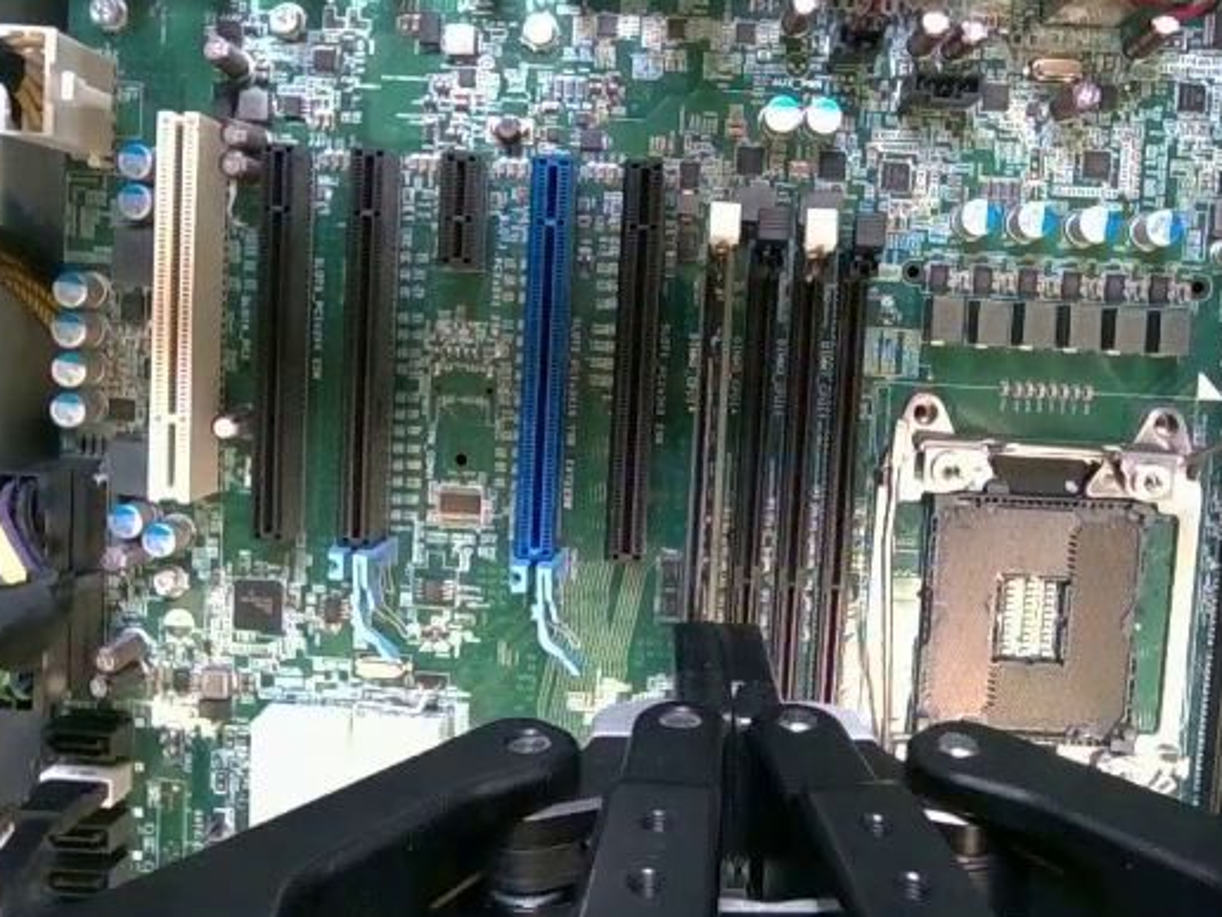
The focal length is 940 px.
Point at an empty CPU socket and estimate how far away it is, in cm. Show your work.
Position in the image: (1038, 603)
Opposite edges: (932, 607), (1130, 624)
Apparent span = √((1130 − 932)² + (624 − 607)²) = 199 px
Real span ≈ 4.7 cm
Distance from the camera = focal length × real span / apparent span = 940 × 4.7 / 199 = 22.2 cm
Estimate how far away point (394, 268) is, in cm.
21.6
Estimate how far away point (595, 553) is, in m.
0.220
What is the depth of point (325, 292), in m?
0.217
